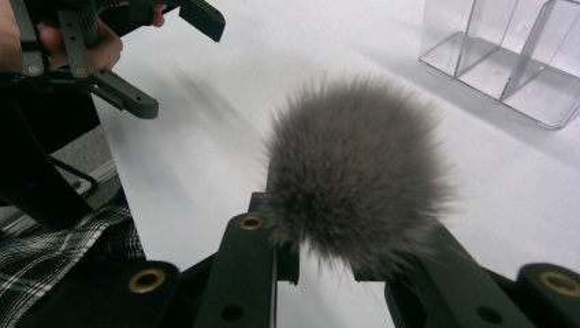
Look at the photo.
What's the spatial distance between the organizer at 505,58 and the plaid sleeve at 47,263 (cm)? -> 39.5 centimeters
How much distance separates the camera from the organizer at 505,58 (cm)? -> The depth is 20.9 centimeters.
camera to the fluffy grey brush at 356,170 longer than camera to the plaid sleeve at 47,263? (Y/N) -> N
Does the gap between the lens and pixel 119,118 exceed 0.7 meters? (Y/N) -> N
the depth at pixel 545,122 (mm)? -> The camera is 214 millimeters from pixel 545,122.
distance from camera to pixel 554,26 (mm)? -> Around 173 millimeters.
